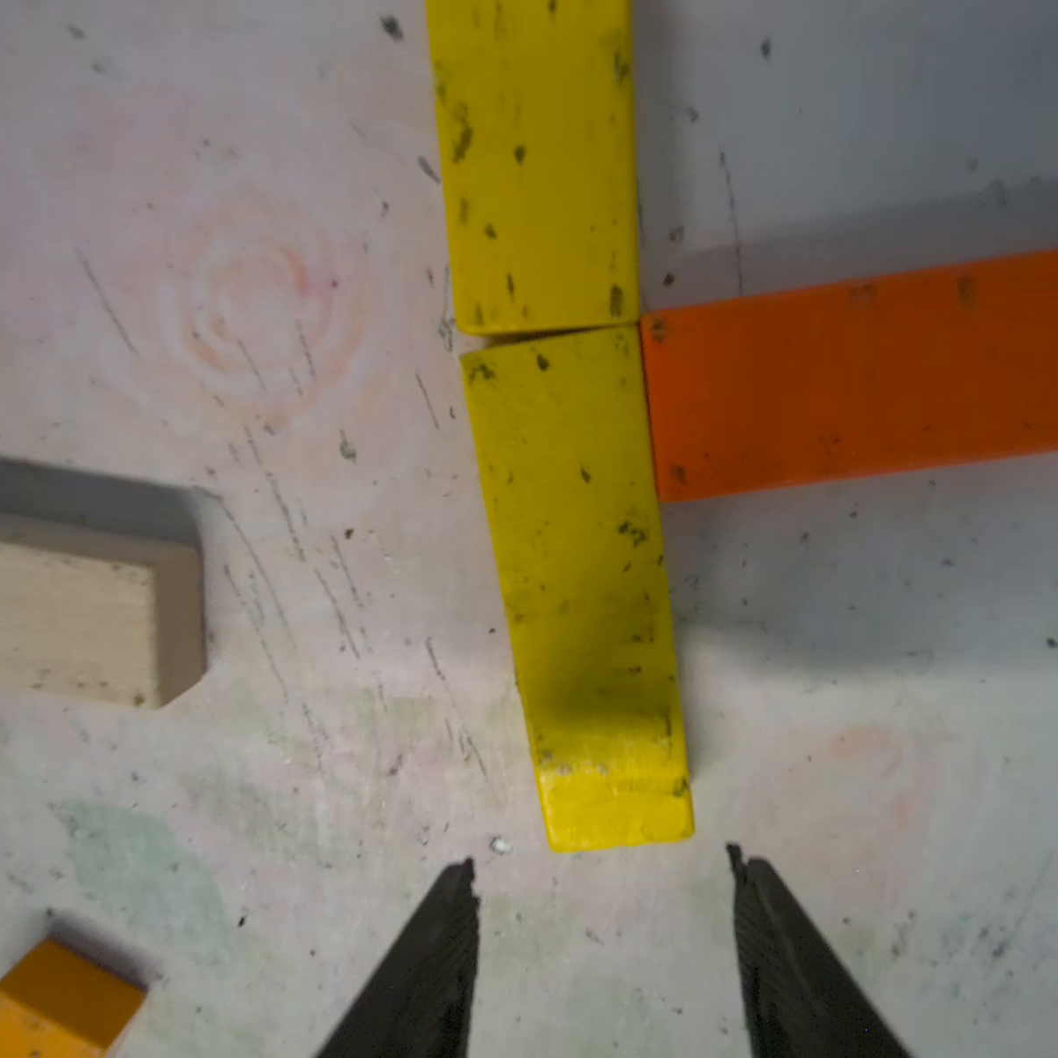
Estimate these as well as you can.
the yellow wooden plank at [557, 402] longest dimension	0.089 meters
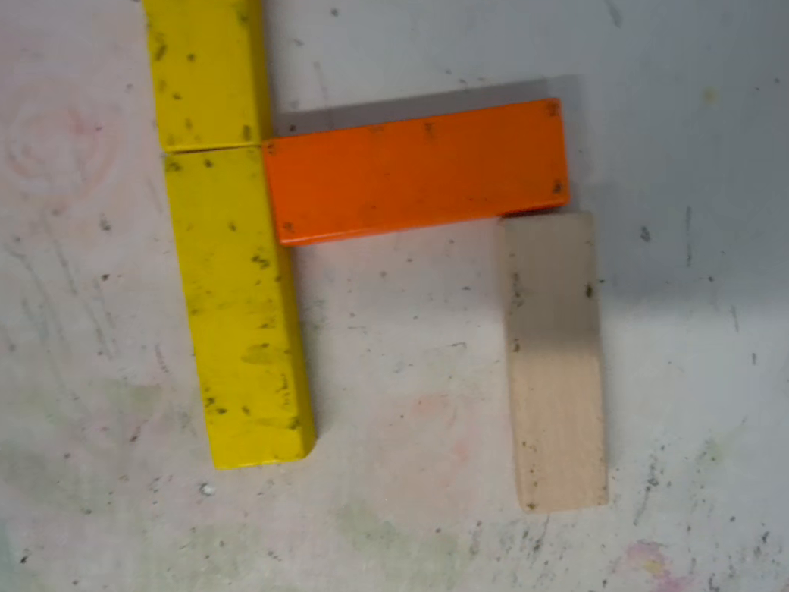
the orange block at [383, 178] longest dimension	0.089 meters
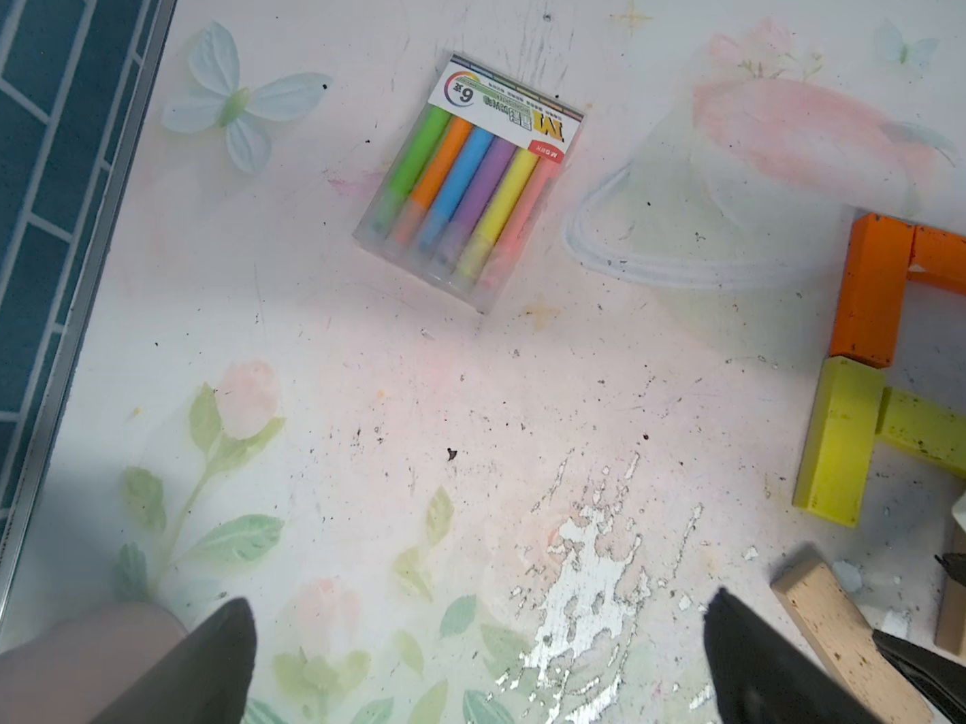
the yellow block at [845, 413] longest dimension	0.090 meters
